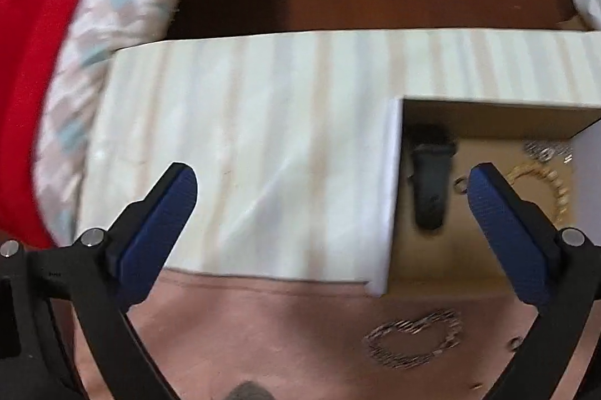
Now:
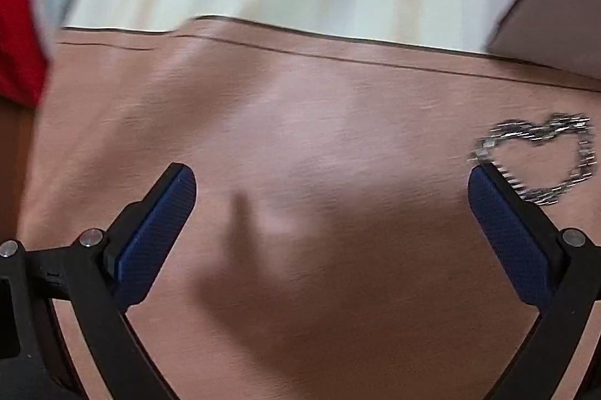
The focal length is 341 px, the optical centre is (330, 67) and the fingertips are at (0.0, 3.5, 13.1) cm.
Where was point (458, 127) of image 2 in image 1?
[353, 329]
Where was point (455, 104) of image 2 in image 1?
[351, 315]
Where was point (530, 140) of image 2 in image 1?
[406, 331]
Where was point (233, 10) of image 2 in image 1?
[198, 265]
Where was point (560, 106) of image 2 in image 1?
[431, 306]
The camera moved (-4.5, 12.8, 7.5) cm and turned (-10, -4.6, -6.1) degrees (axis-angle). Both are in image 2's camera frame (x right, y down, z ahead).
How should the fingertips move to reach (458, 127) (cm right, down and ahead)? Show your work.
In image 1: (353, 329)
Lens distortion: too large to triangulate
Depth ≈ 14.9 cm
Right of the camera ≈ 6.0 cm
Down from the camera ≈ 2.8 cm
Offset = (right, down, depth) − fingertips = (6.0, 2.8, 14.9) − (0.0, 3.5, 13.1) = (6.0, -0.7, 1.8) cm
Between the fingers? no
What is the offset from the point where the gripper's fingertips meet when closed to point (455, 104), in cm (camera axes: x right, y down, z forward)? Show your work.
In image 1: (351, 315)
Lens distortion: too large to triangulate
Depth ≈ 15.3 cm
Right of the camera ≈ 5.9 cm
Down from the camera ≈ 1.8 cm
Offset = (right, down, depth) − fingertips = (5.9, 1.8, 15.3) − (0.0, 3.5, 13.1) = (5.9, -1.7, 2.2) cm
Between the fingers? no
